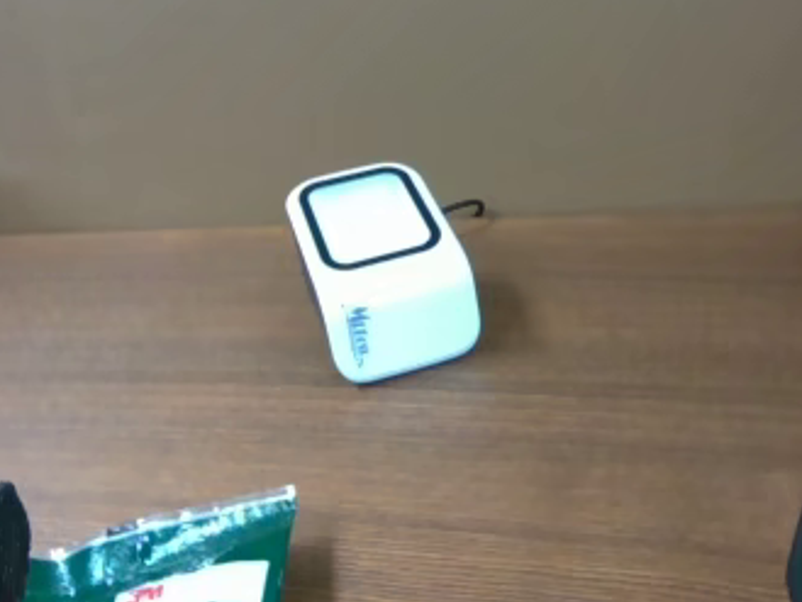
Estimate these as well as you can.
Question: To aim straight at the packet seen at (154, 600), how far up or down in the gripper's frame should the gripper travel?
Answer: Down 0.175 m

Question: Let me know the depth of the packet seen at (154, 600).
Answer: Roughly 0.296 m

Question: Is the packet seen at (154, 600) positioned to the left or right of the gripper in this frame?
Answer: Left

